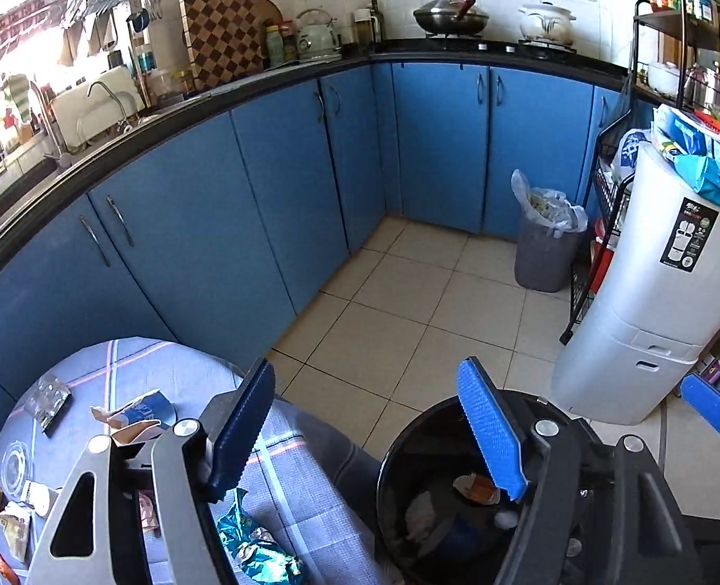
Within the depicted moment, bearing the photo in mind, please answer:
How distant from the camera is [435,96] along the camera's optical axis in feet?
3.300

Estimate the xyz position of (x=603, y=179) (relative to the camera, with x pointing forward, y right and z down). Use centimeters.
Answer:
(69.1, 69.6, -31.9)

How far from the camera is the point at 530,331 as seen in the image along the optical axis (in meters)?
0.972

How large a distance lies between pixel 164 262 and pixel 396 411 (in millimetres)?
693

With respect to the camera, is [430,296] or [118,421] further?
[430,296]

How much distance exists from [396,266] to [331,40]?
3.408 feet

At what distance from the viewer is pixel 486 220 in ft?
4.147

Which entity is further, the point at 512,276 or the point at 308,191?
the point at 512,276

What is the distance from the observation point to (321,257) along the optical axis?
1132 millimetres

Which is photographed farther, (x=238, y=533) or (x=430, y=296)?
(x=430, y=296)

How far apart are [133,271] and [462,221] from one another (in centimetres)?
122.9

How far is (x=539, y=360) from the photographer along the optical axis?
88.7 cm

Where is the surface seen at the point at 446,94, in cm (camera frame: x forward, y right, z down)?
(98.1, 31.0, -71.1)

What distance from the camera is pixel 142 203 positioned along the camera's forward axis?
1.661ft

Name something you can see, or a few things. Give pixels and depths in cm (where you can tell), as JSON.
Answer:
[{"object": "bag", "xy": [534, 202], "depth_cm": 98.7}, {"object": "black bin", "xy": [393, 479], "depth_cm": 28.7}, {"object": "teal foil wrapper", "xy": [261, 551], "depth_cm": 14.6}, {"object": "tiled floor", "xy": [409, 306], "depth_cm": 112.5}, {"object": "clear packet", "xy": [50, 402]}, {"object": "round table", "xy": [309, 479], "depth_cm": 20.4}]

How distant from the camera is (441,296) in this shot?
44.88 inches

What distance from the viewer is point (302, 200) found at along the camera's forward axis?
37.44 inches

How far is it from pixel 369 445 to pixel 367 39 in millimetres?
1674
